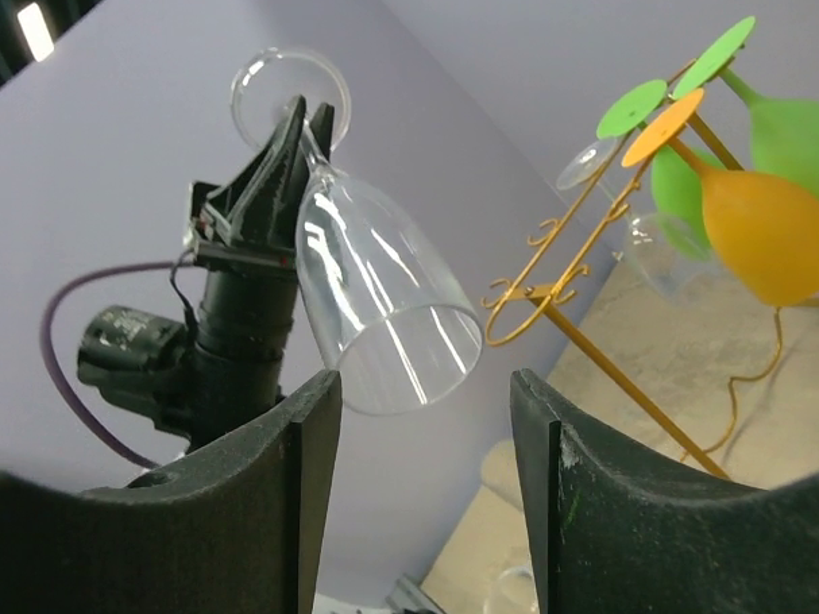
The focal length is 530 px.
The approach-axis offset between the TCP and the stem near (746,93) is 32.6 cm.
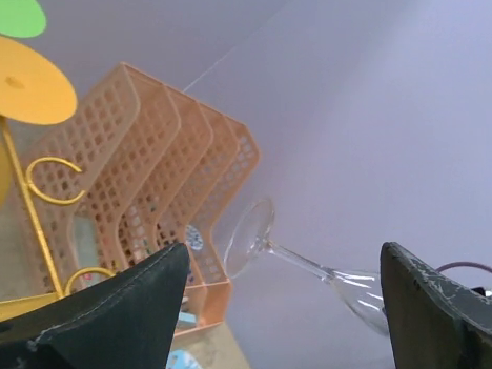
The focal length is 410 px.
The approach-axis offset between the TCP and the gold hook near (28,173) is 8.1 cm.
